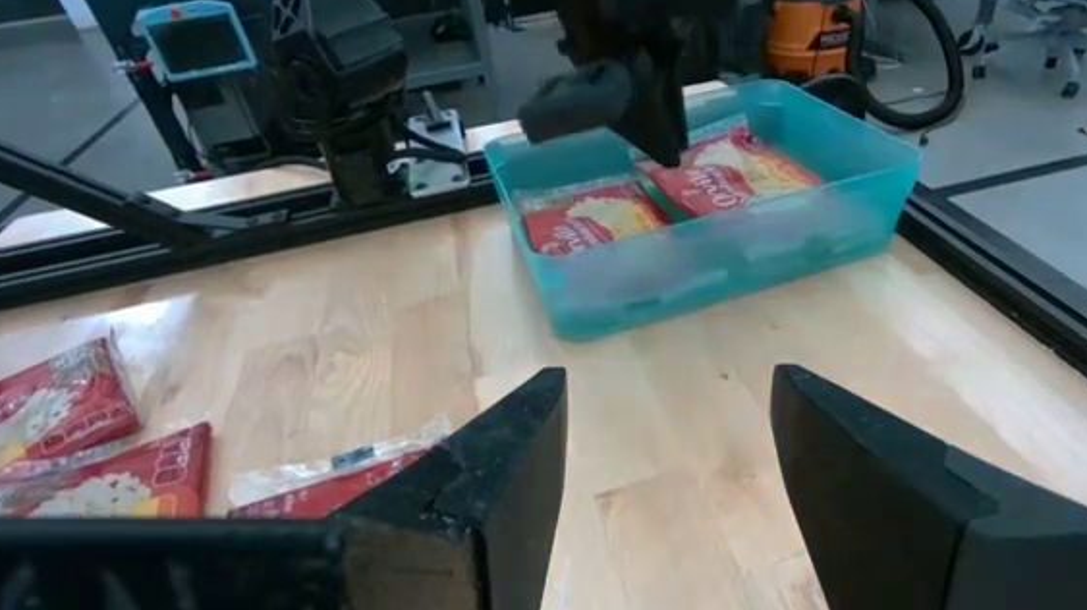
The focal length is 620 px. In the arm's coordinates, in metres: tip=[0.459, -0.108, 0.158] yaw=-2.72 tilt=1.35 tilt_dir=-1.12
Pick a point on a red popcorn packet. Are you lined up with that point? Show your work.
Red popcorn packet: pixel (60, 408)
Spot straight below the gripper: below the image
Error right in the image ≈ -0.338 m
Error up in the image ≈ 0.170 m
Image right, in the arm's axes = (cos(yaw), sin(yaw)) = (cos(-2.72), sin(-2.72)) = (-0.912, -0.409)
Image up, in the arm's axes = (-sin(yaw), cos(yaw)) = (0.409, -0.912)
Move = error right × image right + error up × image up = -0.338 × (-0.912, -0.409) + 0.170 × (0.409, -0.912) = (0.378, -0.017) m
Target = tip + move = (0.459, -0.108) + (0.378, -0.017) = (0.837, -0.125) m
Distance to move = √(0.378² + (-0.017)²) = 0.378 m
Lined up (within 0.02 m)? 0.378 ≥ 0.02, so no
